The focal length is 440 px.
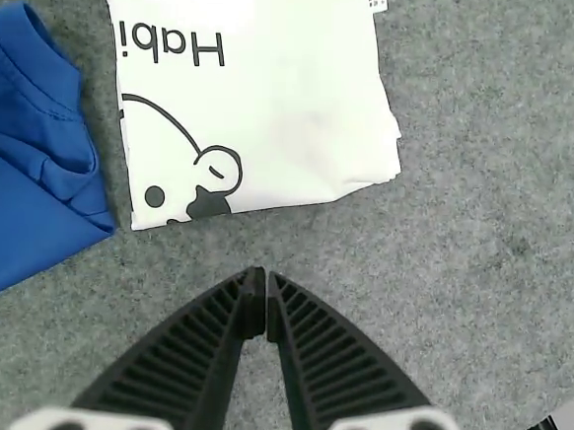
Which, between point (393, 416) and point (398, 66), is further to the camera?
point (398, 66)

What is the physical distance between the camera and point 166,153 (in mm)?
231

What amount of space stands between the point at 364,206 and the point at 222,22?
132mm

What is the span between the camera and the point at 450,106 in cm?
28.1

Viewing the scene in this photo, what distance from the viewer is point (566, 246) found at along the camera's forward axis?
28.9 cm

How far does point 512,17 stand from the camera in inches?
11.55

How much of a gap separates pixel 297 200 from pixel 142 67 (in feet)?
0.345

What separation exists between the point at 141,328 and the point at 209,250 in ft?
0.176

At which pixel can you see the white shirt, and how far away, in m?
(257, 90), 0.244 m

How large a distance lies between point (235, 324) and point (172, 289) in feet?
0.449

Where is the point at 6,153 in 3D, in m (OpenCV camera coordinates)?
(-0.134, -0.029, 0.215)

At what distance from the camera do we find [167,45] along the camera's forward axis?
232 millimetres

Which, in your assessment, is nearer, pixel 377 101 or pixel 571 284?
pixel 377 101

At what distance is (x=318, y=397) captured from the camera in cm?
8.4

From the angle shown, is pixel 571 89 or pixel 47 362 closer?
pixel 47 362

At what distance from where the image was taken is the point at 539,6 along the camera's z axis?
298 millimetres

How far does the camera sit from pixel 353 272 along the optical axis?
0.860 ft

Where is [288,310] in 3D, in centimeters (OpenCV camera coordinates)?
(0.0, 2.5, 11.7)
